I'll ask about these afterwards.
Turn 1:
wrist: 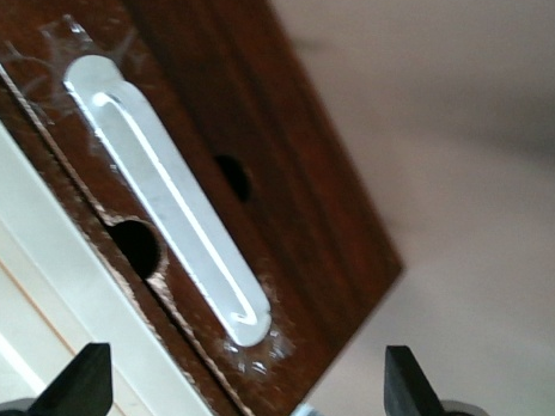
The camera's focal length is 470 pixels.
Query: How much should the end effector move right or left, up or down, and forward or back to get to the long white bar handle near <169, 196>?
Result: 53 millimeters to the left, then 23 millimeters up, then 120 millimeters forward
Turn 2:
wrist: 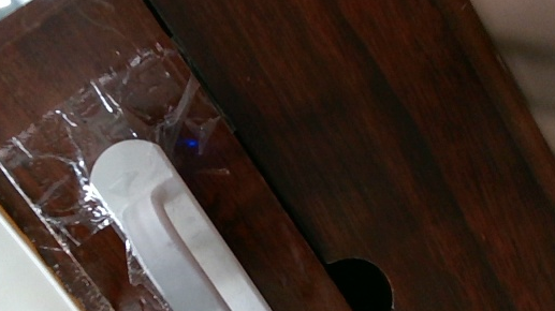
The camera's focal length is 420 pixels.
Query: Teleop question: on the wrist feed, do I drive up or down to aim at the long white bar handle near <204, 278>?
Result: up
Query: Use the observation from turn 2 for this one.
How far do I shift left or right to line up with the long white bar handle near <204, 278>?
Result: 3 millimeters to the left
